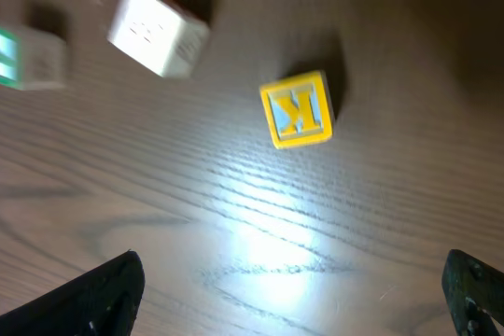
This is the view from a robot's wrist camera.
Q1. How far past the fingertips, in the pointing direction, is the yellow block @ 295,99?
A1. Looks like 69 mm.

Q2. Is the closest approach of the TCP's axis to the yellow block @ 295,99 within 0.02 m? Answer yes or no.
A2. no

